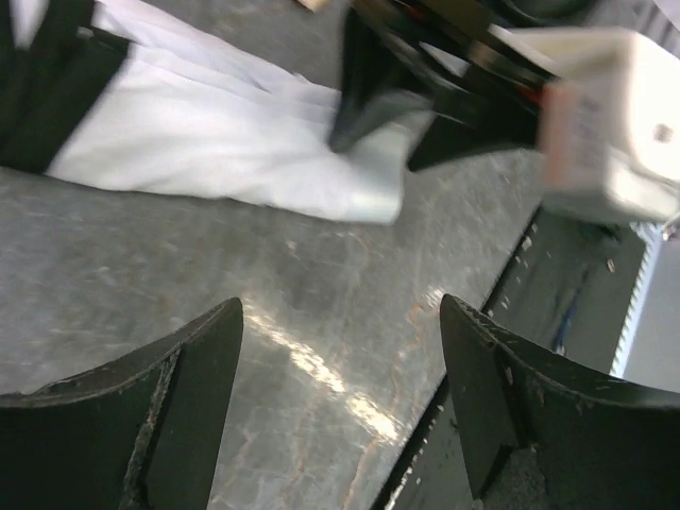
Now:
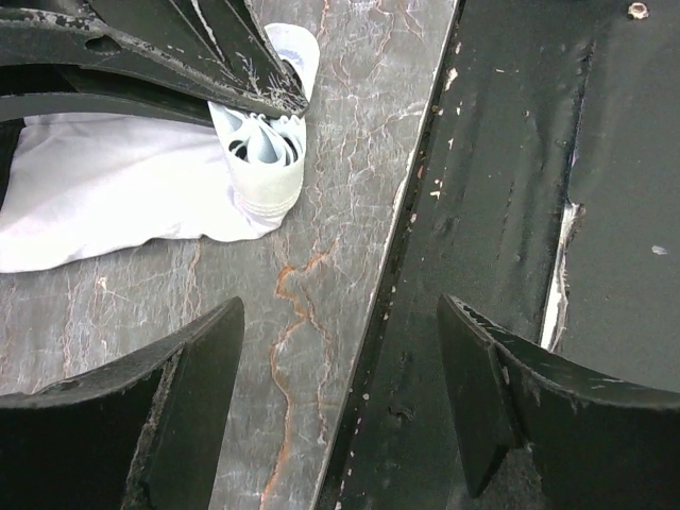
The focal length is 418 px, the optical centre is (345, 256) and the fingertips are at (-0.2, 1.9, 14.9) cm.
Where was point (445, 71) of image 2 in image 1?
[525, 236]
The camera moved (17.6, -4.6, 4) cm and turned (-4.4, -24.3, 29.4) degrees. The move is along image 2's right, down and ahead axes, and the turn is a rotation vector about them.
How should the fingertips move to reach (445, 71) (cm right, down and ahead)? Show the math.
Same point in image 1: (525, 236)
Lens distortion: small
With the camera's turn undone = (525, 236) rotated by (4.4, 24.3, -29.4) degrees = (737, 20)
Parallax in x = 737 − 445 = 292 px
Pixels from centre = 737 − 345 = 392 px
Depth = (focal length × move right − pixels from centre × move ahead) / parallax = (418 × 17.6 − 392 × 4) / 292 = (7356.8 − 1568) / 292 = 5788.8 / 292 = 19.8 cm
Right of the camera = (x − centre x) × depth / focal length = (445 − 345) × 19.8 / 418 = 4.7 cm
Down from the camera = (y − centre y) × depth / focal length = (71 − 256) × 19.8 / 418 = -8.8 cm
Offset = (right, down, depth) − fingertips = (4.7, -8.8, 19.8) − (-0.2, 1.9, 14.9) = (4.9, -10.7, 4.9) cm
Would the fingertips close on that exact spot? no
